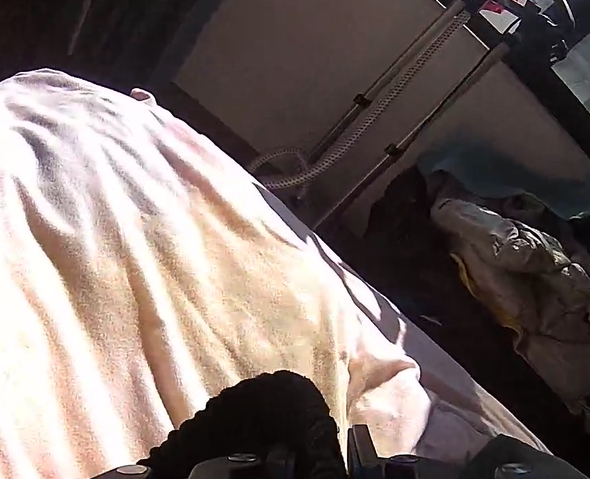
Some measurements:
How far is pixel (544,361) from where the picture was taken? It's about 112.3 cm away.
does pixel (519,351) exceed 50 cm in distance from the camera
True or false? true
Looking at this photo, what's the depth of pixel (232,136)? Roughly 165.0 cm from the viewpoint.
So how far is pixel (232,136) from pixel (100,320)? 140.3 cm
